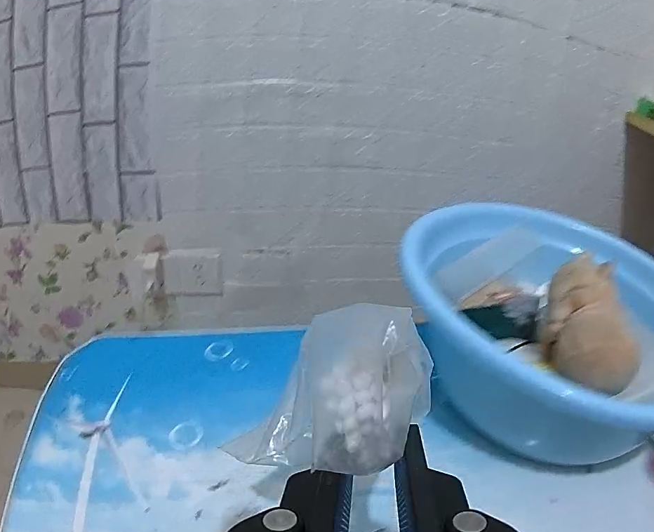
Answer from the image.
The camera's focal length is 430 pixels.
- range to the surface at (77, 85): 60.0 cm
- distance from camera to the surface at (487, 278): 28.1 cm
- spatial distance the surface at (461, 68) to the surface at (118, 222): 66.6 cm
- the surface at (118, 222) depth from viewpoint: 74.5 cm
